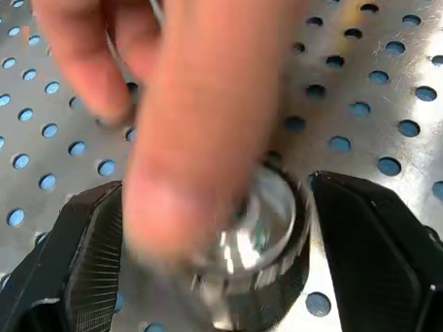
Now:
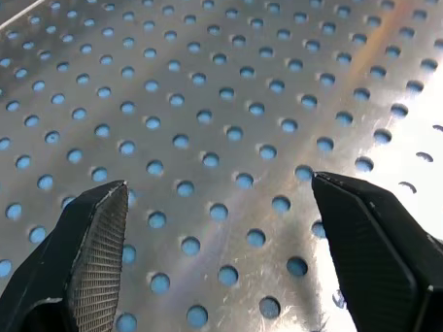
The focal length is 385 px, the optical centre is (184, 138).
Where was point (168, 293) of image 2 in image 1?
hidden
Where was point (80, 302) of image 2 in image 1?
on the gripper
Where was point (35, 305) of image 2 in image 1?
on the gripper
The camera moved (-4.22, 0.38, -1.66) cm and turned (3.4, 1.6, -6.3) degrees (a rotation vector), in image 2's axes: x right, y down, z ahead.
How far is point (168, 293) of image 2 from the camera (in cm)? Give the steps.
In image 1: hidden, so can't triangulate
Depth ≈ 11.7 cm
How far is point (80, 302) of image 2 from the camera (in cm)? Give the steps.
In image 1: it moves with the camera, so can't triangulate
Depth ≈ 6.5 cm
